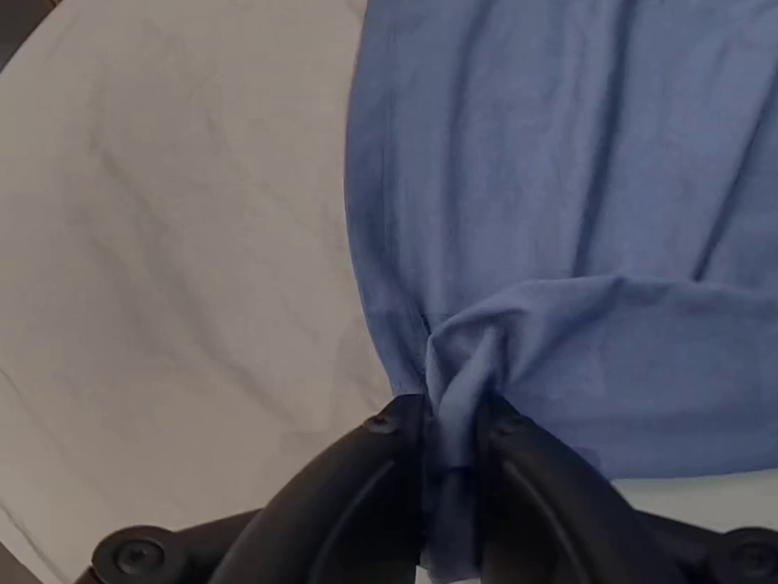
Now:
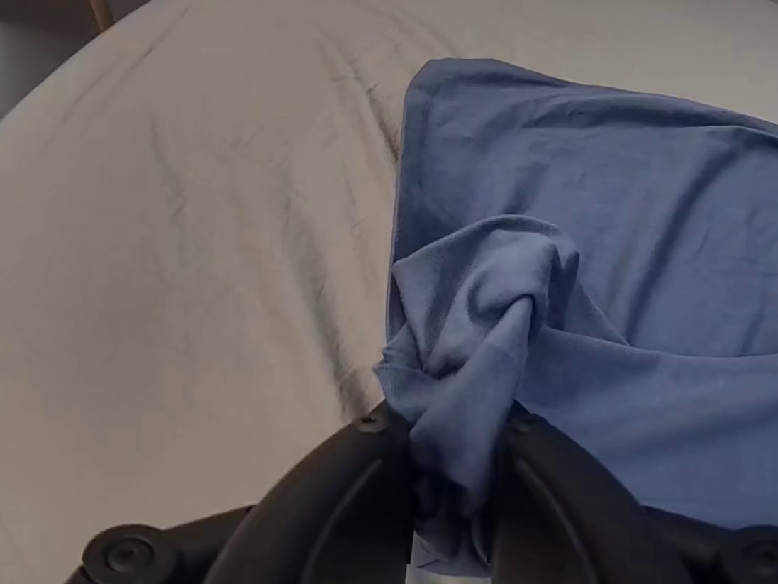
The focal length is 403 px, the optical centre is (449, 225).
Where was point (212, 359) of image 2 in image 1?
[239, 132]
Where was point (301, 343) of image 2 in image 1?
[323, 94]
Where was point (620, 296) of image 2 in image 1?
[596, 24]
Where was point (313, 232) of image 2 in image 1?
[318, 28]
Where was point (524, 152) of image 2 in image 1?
out of view
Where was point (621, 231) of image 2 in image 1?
out of view
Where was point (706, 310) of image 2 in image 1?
[674, 37]
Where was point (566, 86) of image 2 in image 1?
out of view
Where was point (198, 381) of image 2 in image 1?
[227, 152]
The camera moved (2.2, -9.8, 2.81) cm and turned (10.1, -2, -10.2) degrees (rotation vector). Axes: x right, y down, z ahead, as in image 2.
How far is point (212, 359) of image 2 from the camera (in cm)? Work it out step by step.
In image 1: (239, 132)
Lens distortion: too large to triangulate
Depth by eye ≈ 16.9 cm
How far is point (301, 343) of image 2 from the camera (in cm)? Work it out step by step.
In image 1: (323, 94)
Lens distortion: too large to triangulate
Depth by eye ≈ 17.7 cm
